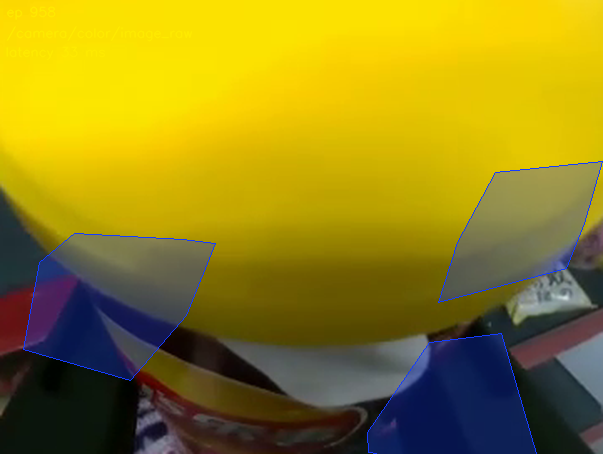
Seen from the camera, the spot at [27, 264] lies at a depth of 34.3 cm.
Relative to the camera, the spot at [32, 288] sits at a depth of 32.9 cm.
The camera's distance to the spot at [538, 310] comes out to 86.1 cm.
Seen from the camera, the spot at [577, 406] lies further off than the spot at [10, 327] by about 88.3 cm.
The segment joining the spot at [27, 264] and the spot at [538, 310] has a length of 74.8 cm.
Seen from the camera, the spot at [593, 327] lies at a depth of 90.2 cm.
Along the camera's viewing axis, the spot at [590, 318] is 89.1 cm out.
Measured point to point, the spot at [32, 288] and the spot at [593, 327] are 84.8 cm apart.
